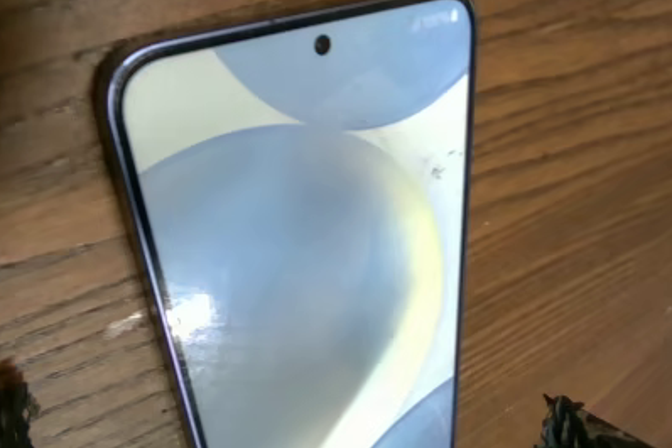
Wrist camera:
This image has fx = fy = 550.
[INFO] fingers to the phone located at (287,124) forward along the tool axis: 0.024 m.
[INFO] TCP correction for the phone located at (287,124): Right by 0.001 m and up by 0.048 m.
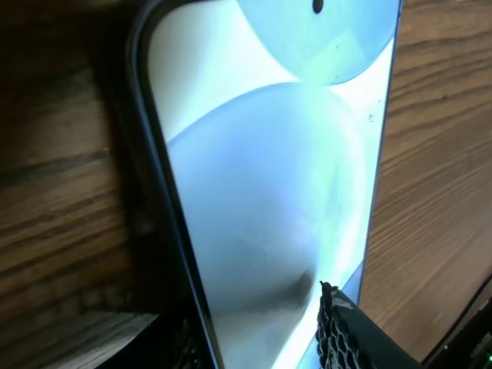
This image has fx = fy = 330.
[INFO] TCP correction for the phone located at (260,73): Left by 0.000 m and up by 0.062 m.
